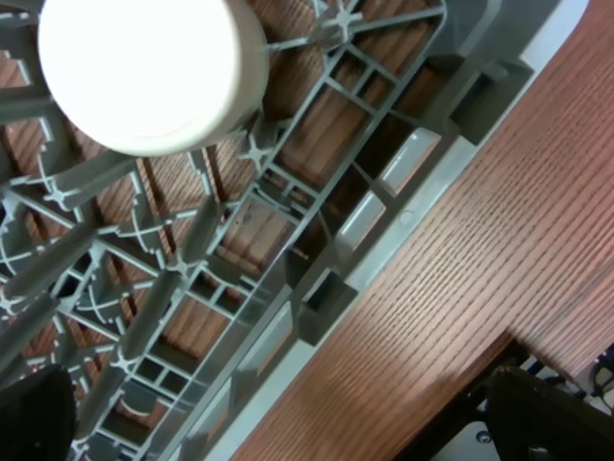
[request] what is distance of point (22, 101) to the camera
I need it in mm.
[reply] 197 millimeters
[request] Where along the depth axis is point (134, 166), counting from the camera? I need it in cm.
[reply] 23.0 centimeters
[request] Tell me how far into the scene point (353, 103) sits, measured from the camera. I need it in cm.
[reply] 24.0 centimeters
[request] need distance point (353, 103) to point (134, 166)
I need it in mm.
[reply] 122 millimeters
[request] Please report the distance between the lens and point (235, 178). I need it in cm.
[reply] 25.1 centimeters
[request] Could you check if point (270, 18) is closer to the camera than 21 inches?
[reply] yes
